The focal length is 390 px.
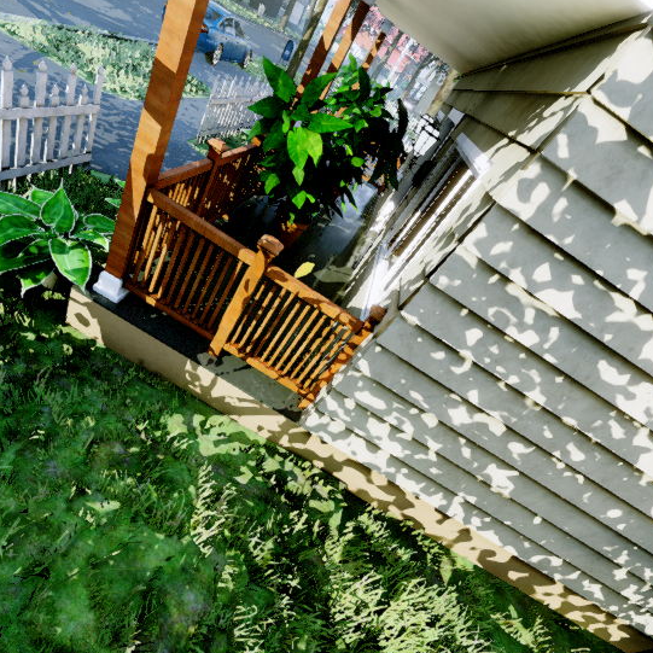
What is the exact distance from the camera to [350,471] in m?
3.15

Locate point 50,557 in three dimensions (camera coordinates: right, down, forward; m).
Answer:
(-1.46, 1.22, 1.89)

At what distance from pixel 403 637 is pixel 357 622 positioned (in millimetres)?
450

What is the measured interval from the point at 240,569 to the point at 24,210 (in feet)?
9.84

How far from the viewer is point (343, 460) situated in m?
3.11

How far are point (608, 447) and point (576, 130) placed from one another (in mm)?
1902

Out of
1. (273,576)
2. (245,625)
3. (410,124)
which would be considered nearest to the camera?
(245,625)

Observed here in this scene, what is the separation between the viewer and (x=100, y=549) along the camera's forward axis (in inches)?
79.9

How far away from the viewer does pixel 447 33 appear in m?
4.91

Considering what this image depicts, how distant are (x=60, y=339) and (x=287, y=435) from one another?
1.90 metres

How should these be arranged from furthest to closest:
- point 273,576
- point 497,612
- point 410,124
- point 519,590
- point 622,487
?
point 410,124
point 519,590
point 497,612
point 622,487
point 273,576

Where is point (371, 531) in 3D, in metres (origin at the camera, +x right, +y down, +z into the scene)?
(0.35, 1.66, 3.08)

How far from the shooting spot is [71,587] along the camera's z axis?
73.0 inches

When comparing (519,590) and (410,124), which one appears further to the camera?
(410,124)

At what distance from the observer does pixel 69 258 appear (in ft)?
9.05

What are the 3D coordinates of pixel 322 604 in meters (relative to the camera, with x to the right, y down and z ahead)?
(-0.03, 1.74, 2.35)

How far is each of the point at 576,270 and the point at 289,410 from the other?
2.07 metres

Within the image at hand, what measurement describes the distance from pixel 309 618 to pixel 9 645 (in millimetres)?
1558

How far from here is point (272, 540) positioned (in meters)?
2.58

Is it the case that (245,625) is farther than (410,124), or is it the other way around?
(410,124)

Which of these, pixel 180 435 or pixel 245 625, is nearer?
pixel 245 625

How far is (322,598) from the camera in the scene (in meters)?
2.48

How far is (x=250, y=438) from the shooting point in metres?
3.08
